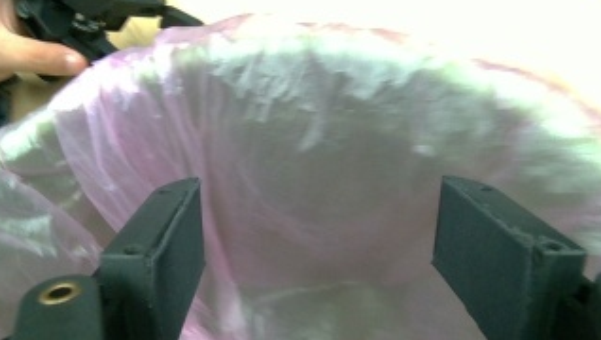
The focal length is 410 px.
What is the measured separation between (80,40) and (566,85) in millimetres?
392

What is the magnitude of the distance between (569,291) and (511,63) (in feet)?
1.14

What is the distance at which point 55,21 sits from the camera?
0.28m

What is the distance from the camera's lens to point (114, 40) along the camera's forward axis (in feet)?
1.26

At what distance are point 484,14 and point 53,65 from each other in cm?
37.2

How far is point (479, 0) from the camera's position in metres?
0.40

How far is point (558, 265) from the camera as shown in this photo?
0.232ft

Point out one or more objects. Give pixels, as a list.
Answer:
- crinkled bag wall (329, 197)

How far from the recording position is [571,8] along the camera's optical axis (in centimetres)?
39.6

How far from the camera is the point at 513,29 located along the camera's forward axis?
386mm

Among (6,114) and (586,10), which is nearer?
(6,114)

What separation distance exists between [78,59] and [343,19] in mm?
233

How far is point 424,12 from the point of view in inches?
15.58

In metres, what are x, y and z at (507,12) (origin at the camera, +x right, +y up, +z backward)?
(0.195, 0.149, -0.395)

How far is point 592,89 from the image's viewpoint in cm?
35.6

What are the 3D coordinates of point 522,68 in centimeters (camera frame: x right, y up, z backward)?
(19.4, 8.8, -36.6)
